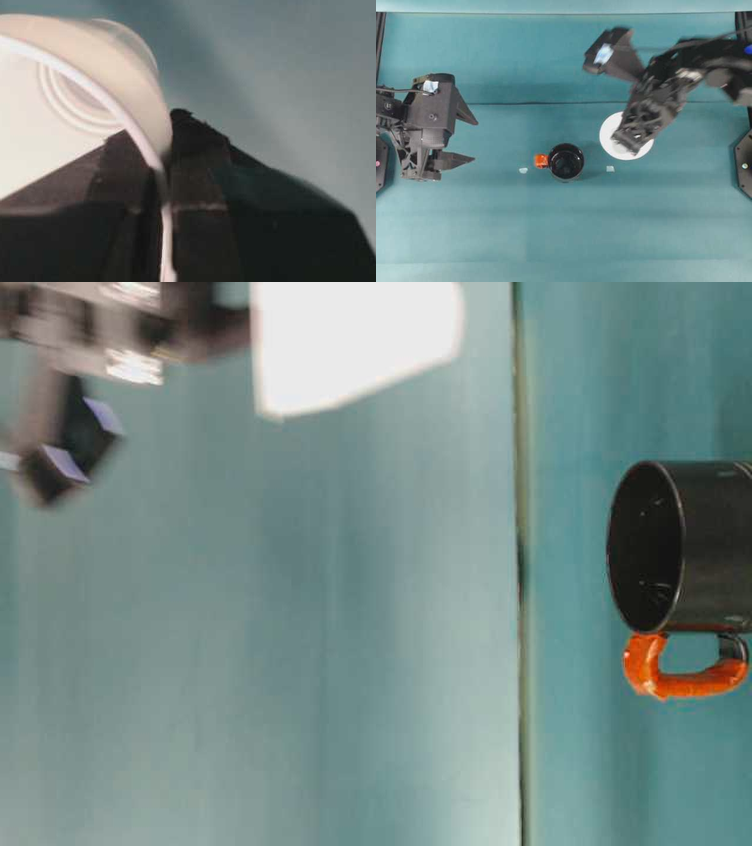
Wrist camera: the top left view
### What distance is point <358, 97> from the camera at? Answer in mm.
349 millimeters.

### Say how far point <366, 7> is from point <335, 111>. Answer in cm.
6.1 centimeters.

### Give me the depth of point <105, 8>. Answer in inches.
13.3 inches.

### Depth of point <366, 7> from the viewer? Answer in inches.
12.7 inches.

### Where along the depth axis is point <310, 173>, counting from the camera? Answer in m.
0.378 meters.

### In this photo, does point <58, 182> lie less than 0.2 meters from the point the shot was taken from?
Yep.

